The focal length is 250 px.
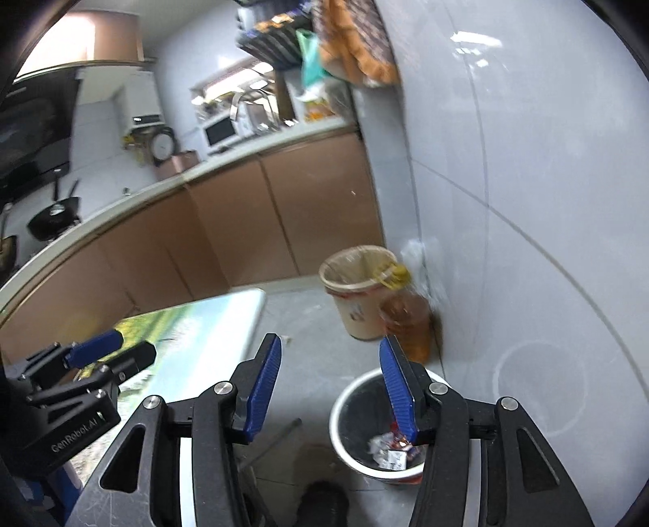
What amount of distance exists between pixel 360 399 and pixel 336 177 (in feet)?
2.827

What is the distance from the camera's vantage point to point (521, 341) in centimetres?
21.7

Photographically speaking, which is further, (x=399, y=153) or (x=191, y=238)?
(x=191, y=238)

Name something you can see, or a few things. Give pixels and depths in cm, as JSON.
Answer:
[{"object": "bin", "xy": [353, 410], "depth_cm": 47.6}]

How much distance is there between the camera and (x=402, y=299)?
2.472ft

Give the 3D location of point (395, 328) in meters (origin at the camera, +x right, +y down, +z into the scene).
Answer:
(0.186, 0.151, 0.695)

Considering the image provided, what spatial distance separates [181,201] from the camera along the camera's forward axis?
106.0 cm

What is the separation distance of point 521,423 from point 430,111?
52.0cm

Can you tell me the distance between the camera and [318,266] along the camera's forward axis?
4.148ft

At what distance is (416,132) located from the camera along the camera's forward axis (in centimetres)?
55.7

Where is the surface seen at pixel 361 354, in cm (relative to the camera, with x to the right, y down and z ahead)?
(11.5, 28.7, 89.0)

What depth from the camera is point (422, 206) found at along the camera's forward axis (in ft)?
2.443

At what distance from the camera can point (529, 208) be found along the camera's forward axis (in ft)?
0.571

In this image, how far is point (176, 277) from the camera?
0.997 m

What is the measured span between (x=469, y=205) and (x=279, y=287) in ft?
3.785

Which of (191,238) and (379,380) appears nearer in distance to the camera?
(379,380)

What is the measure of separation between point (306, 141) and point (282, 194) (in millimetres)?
268
